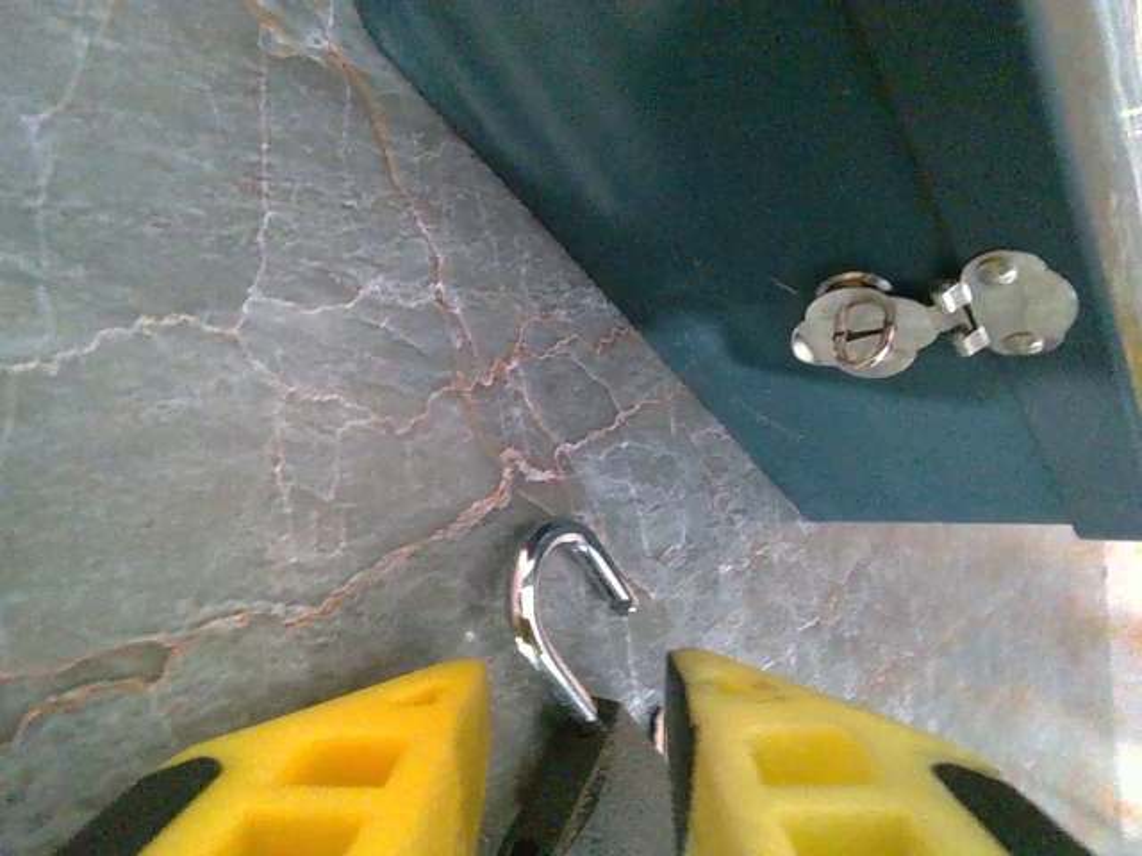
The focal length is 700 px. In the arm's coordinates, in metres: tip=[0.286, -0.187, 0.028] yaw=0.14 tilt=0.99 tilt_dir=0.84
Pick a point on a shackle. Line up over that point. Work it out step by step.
Shackle: at (527, 601)
Where the gripper would land: (481, 670)
Gap right in the image ≈ 0.006 m
Gap up in the image ≈ 0.009 m
Image right, in the arm's axes = (cos(yaw), sin(yaw)) = (cos(0.14), sin(0.14)) = (0.990, 0.140)
Image up, in the arm's axes = (-sin(yaw), cos(yaw)) = (-0.140, 0.990)
Move = gap right × image right + gap up × image up = 0.006 × (0.990, 0.140) + 0.009 × (-0.140, 0.990) = (0.005, 0.010) m
Goal = tip + move = (0.286, -0.187) + (0.005, 0.010) = (0.291, -0.177) m
Length of the move = √(0.005² + 0.010²) = 0.011 m
Lined up to begin with (within 0.02 m)? 0.011 < 0.02, so yes
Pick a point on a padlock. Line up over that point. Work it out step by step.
Padlock: at (580, 794)
Where the gripper would land: (481, 670)
Gap right in the image ≈ 0.010 m
Gap up in the image ≈ -0.019 m
Image right, in the arm's axes = (cos(yaw), sin(yaw)) = (cos(0.14), sin(0.14)) = (0.990, 0.140)
Image up, in the arm's axes = (-sin(yaw), cos(yaw)) = (-0.140, 0.990)
Move = gap right × image right + gap up × image up = 0.010 × (0.990, 0.140) + (-0.019) × (-0.140, 0.990) = (0.013, -0.017) m
Goal = tip + move = (0.286, -0.187) + (0.013, -0.017) = (0.299, -0.204) m
Length of the move = √(0.013² + (-0.017)²) = 0.021 m
Lined up to begin with (within 0.02 m)? 0.021 ≥ 0.02, so no
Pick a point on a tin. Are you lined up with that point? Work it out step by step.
Tin: at (750, 214)
Where the gripper would land: (481, 670)
Gap right in the image ≈ 0.018 m
Gap up in the image ≈ 0.065 m
Image right, in the arm's axes = (cos(yaw), sin(yaw)) = (cos(0.14), sin(0.14)) = (0.990, 0.140)
Image up, in the arm's axes = (-sin(yaw), cos(yaw)) = (-0.140, 0.990)
Move = gap right × image right + gap up × image up = 0.018 × (0.990, 0.140) + 0.065 × (-0.140, 0.990) = (0.009, 0.067) m
Goal = tip + move = (0.286, -0.187) + (0.009, 0.067) = (0.295, -0.120) m
Length of the move = √(0.009² + 0.067²) = 0.068 m
Lined up (within 0.02 m)? 0.068 ≥ 0.02, so no
